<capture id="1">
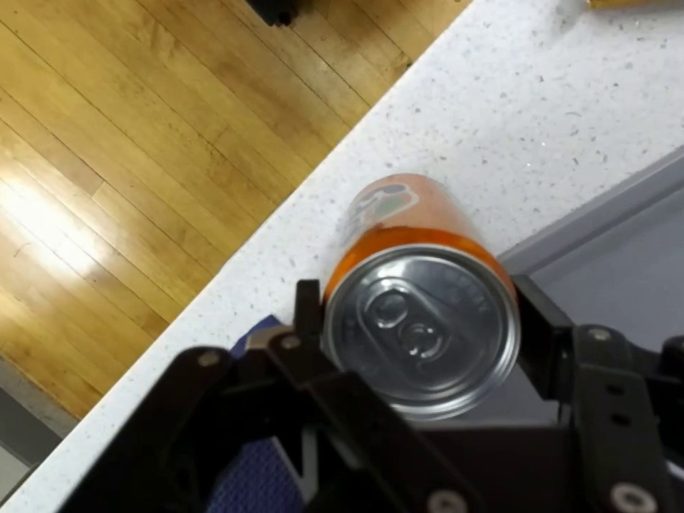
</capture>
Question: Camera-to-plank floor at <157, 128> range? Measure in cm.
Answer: 107.0

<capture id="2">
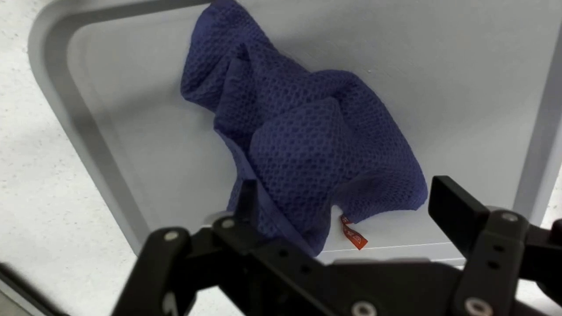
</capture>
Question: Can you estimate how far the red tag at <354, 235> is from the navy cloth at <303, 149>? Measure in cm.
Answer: 16.9

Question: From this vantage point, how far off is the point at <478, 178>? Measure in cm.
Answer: 29.0

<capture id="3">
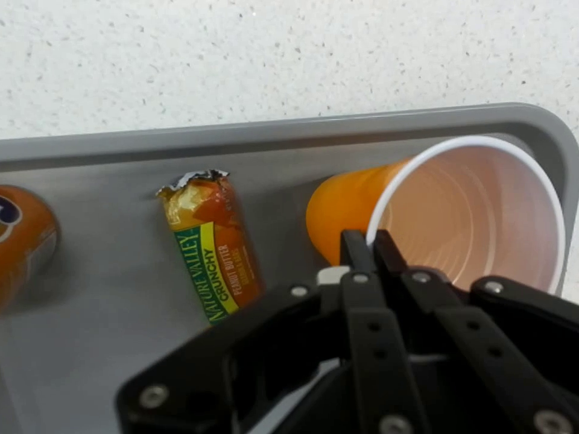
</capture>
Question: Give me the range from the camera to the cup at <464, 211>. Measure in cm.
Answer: 21.7

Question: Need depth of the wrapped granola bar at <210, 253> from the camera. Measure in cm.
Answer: 26.1

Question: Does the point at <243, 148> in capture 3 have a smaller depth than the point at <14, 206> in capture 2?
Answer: yes

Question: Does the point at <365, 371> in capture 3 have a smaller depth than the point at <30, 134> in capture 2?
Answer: yes

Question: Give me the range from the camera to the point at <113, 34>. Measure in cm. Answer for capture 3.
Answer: 24.5

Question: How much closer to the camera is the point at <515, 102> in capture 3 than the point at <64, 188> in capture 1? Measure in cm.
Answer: 84.7

